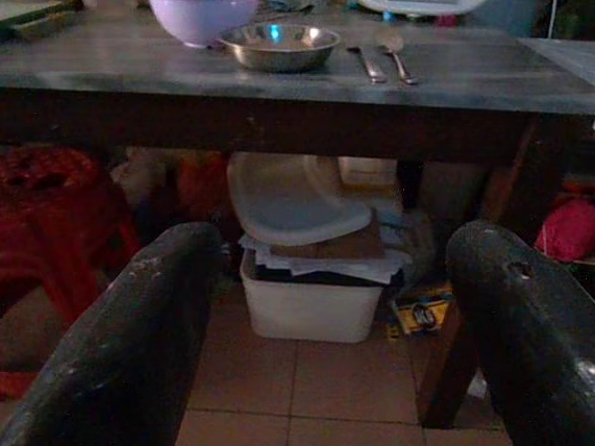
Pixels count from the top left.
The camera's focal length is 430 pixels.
1. In this photo, does the point at 383,26 lie less than 55 cm from the point the shot was taken from? Write 1 for yes and 0 for no.
0
2. What is the distance between the point at 383,26 and the point at 168,258, measured point to point?
~76 cm
3. What's the straight distance from the point at 191,78 over to the point at 395,354?
~77 cm
4. the point at 191,78 further than 20 cm from cam
Write 1 for yes and 0 for no.
1
5. Give an estimate of the distance between the point at 164,314 and the point at 144,367.
~1 cm
6. I need to know which is nearer the camera, the point at 395,354 or the point at 168,258.
the point at 168,258
7. Need the closer of the point at 443,405 and the point at 144,367 to the camera.
the point at 144,367
8. Tell me the distance between the camera and the point at 164,314.
~7 cm
